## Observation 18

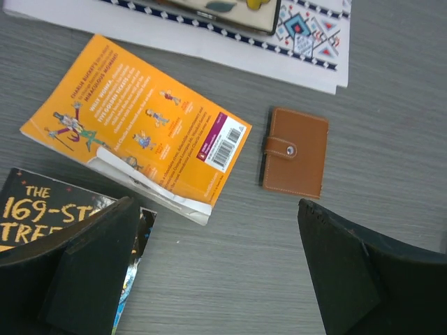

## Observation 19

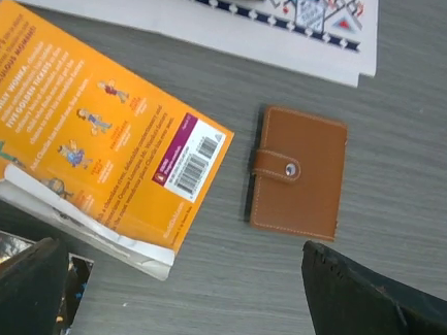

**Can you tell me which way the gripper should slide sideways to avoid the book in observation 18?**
right

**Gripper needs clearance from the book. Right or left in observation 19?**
right

